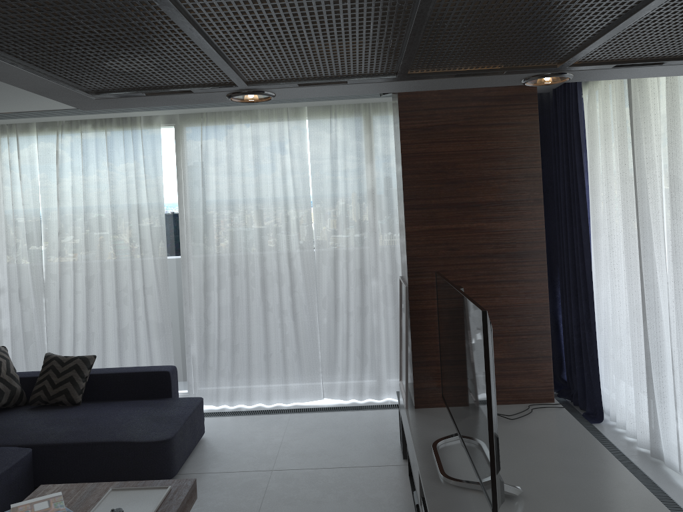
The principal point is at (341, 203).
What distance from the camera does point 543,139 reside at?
5038mm

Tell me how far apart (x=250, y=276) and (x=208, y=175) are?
3.09ft

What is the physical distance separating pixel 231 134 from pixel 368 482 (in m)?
2.95

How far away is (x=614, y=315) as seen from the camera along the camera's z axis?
410cm

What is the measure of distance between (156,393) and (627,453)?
333cm

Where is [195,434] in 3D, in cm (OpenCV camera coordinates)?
(-104, 164, 418)

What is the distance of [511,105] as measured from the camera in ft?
11.0

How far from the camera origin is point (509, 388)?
3352 mm

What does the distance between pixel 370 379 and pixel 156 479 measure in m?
2.00

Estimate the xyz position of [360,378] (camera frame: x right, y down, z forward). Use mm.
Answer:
(163, 1496, 5038)

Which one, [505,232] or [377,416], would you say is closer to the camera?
[505,232]

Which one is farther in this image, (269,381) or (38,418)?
(269,381)

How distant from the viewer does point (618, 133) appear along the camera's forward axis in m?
3.85

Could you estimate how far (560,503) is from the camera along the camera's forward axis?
2247 mm

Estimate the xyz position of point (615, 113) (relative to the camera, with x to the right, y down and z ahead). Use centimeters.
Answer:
(185, -61, 397)

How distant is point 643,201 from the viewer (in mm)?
3600

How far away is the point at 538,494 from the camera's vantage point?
2.32 metres

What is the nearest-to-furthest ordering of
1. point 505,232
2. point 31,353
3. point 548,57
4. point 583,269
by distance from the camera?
point 548,57 → point 505,232 → point 583,269 → point 31,353

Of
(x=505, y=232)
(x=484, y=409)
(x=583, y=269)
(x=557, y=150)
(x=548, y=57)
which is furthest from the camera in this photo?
(x=557, y=150)

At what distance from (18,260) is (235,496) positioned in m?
3.03

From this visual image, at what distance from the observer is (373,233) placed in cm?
506

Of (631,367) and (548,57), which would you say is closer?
(548,57)

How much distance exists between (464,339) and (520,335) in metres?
1.06
